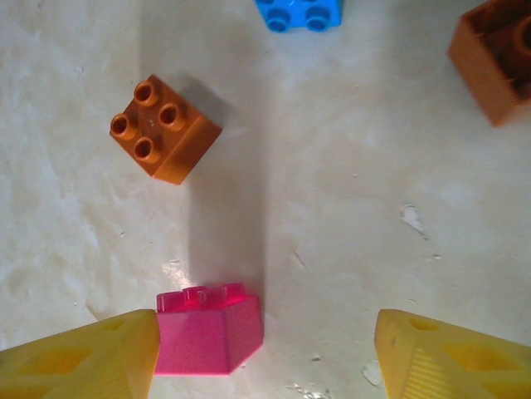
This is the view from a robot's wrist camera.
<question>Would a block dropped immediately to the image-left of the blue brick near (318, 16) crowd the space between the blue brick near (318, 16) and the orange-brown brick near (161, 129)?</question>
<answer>Yes</answer>
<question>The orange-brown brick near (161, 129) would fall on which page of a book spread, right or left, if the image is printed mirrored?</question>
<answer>Right</answer>
